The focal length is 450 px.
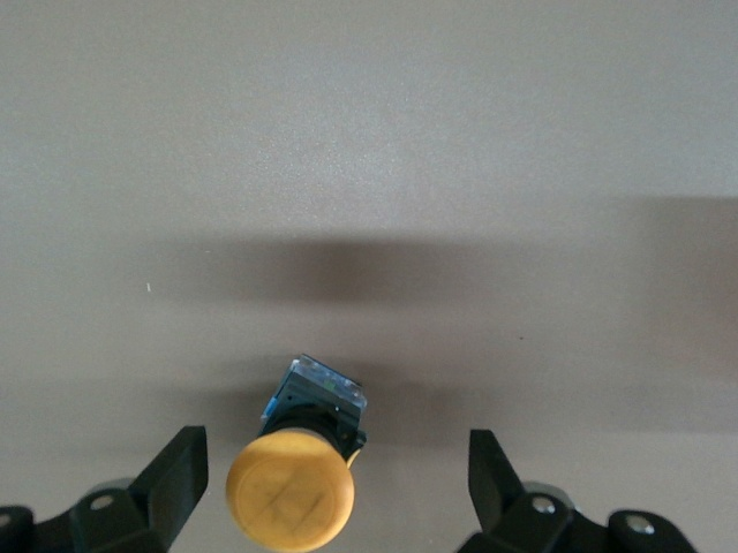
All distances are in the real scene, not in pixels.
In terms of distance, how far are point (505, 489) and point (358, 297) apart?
4.21 inches

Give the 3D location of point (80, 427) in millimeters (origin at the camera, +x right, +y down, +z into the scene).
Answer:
(-138, 71, 209)

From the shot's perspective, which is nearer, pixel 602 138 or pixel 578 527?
pixel 578 527

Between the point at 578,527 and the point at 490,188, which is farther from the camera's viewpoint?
the point at 490,188

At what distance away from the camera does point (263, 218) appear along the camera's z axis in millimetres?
197

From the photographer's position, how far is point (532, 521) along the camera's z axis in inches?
3.88

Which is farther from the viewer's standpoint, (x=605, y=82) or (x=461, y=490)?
(x=461, y=490)

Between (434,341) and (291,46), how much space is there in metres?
0.143

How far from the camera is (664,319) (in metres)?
0.206

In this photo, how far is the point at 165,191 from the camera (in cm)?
19.4

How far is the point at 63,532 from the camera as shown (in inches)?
3.87

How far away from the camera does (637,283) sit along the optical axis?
0.667 ft

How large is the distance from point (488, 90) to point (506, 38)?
2.2 centimetres

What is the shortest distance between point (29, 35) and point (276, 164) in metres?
0.114

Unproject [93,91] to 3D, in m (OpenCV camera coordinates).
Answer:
(-0.118, -0.080, 0.188)

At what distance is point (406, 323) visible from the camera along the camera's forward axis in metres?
0.204

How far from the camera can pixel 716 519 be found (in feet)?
0.723

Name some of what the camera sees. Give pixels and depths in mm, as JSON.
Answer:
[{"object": "yellow button", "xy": [291, 497], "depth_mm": 129}]
